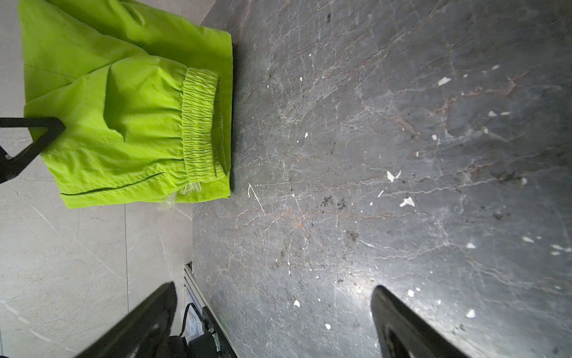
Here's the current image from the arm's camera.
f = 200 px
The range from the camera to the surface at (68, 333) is 22.0 inches.
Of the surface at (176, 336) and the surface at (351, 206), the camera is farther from the surface at (176, 336).
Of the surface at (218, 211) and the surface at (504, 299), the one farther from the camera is the surface at (218, 211).
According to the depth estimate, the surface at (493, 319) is 5.2 inches from the camera.
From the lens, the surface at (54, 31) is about 9.5 inches away.
